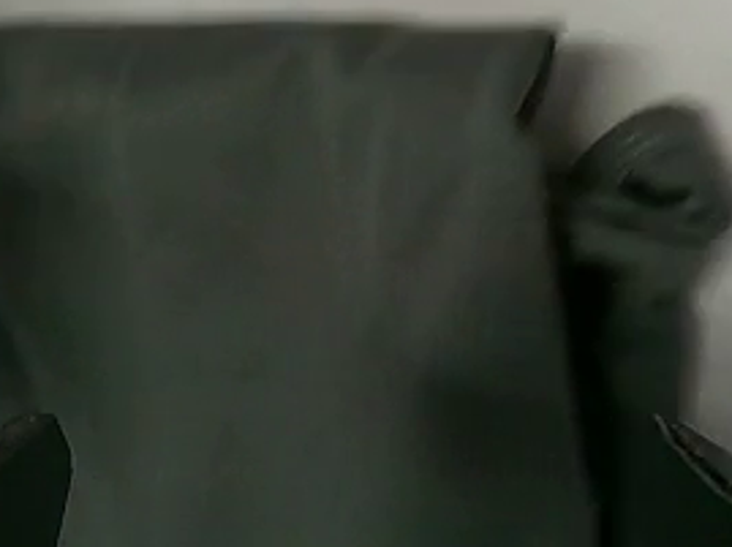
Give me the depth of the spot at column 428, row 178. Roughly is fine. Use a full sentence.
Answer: From where the picture was taken, the spot at column 428, row 178 is about 24 centimetres away.
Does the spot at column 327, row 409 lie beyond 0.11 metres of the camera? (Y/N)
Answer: Y
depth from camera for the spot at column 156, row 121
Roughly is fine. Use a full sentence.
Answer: The distance from the camera to the spot at column 156, row 121 is 28 centimetres.
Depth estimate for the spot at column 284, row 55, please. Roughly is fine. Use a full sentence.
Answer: The distance from the camera to the spot at column 284, row 55 is 26 centimetres.
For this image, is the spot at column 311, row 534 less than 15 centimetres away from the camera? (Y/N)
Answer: N
